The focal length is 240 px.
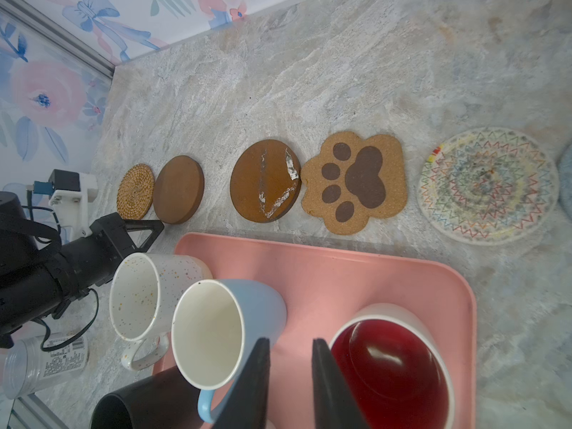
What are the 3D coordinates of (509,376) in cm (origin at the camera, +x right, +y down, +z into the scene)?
(18.7, 12.6, 19.5)

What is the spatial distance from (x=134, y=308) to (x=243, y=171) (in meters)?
0.22

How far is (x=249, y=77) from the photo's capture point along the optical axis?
0.41 metres

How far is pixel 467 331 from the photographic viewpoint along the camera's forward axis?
0.681ft

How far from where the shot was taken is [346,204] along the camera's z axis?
28.3 centimetres

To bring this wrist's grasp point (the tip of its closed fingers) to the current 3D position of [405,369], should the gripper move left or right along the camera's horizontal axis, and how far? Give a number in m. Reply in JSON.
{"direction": "right", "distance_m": 0.109}

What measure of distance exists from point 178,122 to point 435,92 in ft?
1.38

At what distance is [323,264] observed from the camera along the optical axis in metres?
0.28

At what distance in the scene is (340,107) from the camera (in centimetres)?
31.5

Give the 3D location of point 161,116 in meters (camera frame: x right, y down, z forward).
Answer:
(-0.248, -0.183, 0.491)

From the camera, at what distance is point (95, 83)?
637 millimetres

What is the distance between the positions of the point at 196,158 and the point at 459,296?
1.333 feet

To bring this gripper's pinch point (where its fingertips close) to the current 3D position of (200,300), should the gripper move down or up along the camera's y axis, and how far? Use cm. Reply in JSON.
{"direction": "down", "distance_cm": 2.8}

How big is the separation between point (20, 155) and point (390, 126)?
73.2 centimetres

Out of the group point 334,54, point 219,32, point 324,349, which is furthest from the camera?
point 219,32

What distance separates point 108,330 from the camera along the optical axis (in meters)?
0.44

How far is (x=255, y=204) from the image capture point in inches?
13.23

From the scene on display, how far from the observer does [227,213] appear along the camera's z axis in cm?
36.8

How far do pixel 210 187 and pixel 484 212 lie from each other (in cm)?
35.6

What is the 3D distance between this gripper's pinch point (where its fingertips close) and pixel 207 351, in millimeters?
181

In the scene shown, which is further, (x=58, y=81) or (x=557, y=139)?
(x=58, y=81)

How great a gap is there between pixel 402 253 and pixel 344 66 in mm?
240

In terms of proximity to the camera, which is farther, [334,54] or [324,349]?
[334,54]

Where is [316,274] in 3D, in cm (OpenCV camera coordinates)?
(3.6, 6.6, 28.3)

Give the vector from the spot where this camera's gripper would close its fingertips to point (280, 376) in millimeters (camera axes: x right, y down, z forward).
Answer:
(-10, 125, 185)

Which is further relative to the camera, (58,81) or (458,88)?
(58,81)

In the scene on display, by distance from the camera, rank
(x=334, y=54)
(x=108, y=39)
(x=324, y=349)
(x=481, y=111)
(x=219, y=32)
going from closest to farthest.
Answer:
(x=324, y=349) → (x=481, y=111) → (x=334, y=54) → (x=219, y=32) → (x=108, y=39)
